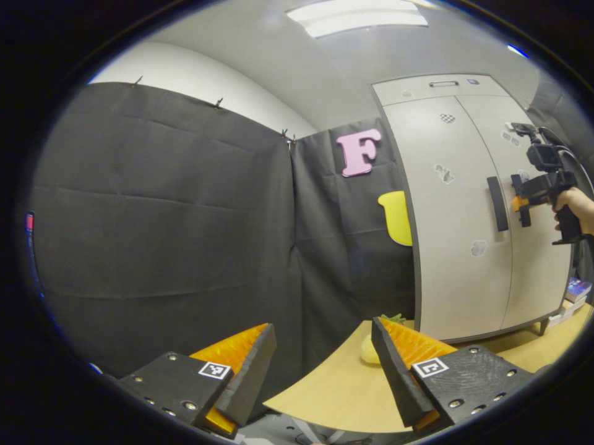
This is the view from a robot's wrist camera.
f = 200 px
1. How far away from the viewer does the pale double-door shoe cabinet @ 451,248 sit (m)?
0.389 m
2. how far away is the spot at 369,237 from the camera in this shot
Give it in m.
1.103 m
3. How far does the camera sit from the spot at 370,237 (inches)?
43.2 in
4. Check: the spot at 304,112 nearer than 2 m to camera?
no
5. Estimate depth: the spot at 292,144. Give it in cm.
144.4 cm
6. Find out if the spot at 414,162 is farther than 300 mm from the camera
yes
